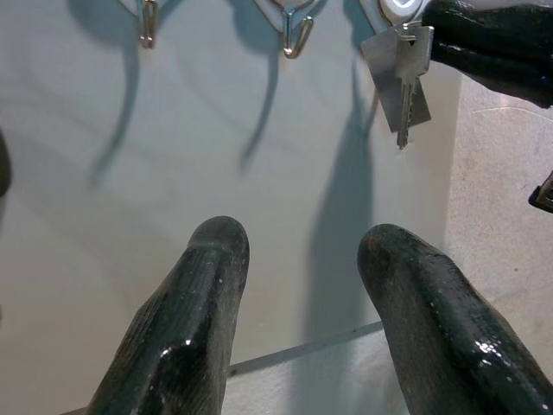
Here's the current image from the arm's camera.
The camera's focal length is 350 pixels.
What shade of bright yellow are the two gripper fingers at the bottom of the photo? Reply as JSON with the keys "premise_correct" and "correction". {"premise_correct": false, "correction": "The two gripper fingers are black, not bright yellow."}
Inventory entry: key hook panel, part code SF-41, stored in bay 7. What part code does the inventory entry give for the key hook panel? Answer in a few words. Part code SF-41
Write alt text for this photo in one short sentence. Two dark gripper fingers point towards a pale panel with metal hooks and a hanging key.
Judge whether the spot at 401,74 lies more than 10 centimeters away from the camera. Yes
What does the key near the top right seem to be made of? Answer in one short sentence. It seems to be made of silver-coloured metal.
